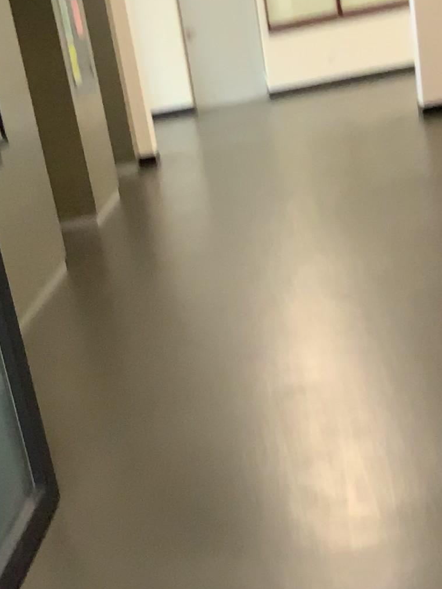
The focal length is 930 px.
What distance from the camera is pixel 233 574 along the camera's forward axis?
7.56ft

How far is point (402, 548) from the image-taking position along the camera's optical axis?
2.31 meters

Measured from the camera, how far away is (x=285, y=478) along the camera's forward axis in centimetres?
273

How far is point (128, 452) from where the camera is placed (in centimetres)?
305

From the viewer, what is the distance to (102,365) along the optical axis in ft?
12.7

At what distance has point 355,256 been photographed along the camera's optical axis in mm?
4745

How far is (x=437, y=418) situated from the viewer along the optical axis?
2.93 meters

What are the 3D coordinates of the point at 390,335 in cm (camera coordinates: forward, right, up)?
(366, 66, -16)

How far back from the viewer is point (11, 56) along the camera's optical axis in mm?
4889

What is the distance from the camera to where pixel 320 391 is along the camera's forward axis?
3262mm

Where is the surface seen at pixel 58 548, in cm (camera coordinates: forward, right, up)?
(254, -45, -71)

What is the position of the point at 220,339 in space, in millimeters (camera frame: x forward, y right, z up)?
(3925, -4, -190)
